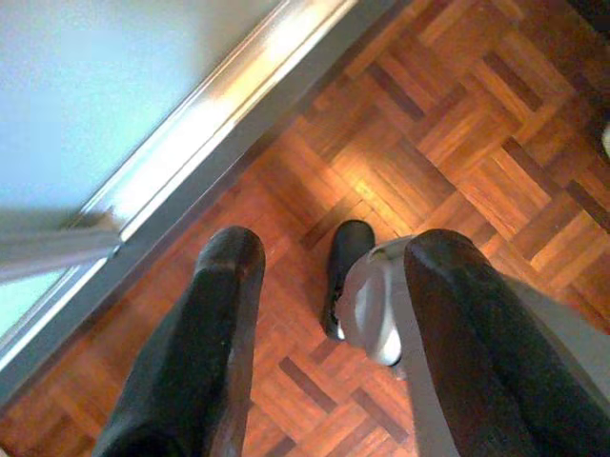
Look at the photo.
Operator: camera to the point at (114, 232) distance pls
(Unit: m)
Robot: 0.565 m
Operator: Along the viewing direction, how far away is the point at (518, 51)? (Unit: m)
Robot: 0.618 m
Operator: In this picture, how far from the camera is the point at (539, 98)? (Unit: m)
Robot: 0.624 m
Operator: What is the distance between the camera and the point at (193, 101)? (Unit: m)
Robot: 0.500 m
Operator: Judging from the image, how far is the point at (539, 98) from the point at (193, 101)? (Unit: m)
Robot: 0.547 m
